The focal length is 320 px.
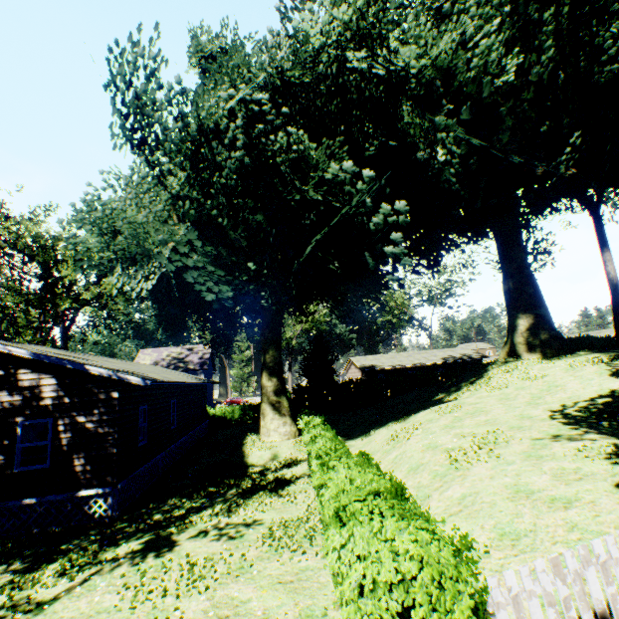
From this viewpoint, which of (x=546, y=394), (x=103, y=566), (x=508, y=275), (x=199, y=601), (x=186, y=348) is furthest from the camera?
(x=186, y=348)

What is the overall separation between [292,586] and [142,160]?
16.4 meters

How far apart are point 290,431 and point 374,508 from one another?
15.5m

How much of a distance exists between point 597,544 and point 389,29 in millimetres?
14566

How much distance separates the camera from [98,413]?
1142 cm

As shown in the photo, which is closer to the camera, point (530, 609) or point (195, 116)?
point (530, 609)

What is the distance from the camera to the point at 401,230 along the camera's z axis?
2858cm

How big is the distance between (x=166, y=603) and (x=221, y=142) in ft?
47.1

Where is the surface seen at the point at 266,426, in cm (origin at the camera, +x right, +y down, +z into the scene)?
(-278, 748, 2042)

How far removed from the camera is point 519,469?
8.25 metres

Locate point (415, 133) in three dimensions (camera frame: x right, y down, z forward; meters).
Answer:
(5.48, -9.08, 16.39)

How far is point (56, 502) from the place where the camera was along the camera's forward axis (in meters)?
10.7

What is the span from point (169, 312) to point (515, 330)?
965 inches

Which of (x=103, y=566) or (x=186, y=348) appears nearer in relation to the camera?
(x=103, y=566)

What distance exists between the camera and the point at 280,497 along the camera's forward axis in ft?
37.4

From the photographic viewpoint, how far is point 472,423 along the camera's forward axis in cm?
1250

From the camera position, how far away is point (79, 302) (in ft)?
99.3

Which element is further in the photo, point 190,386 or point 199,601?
point 190,386

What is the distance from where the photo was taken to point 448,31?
16018mm

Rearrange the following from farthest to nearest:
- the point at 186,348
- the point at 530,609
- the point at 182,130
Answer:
1. the point at 186,348
2. the point at 182,130
3. the point at 530,609

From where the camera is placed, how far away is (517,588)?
3.36 m

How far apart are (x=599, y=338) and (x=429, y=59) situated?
25215 millimetres

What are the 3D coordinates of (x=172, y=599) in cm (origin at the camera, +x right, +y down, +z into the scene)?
(-273, 579, 640)
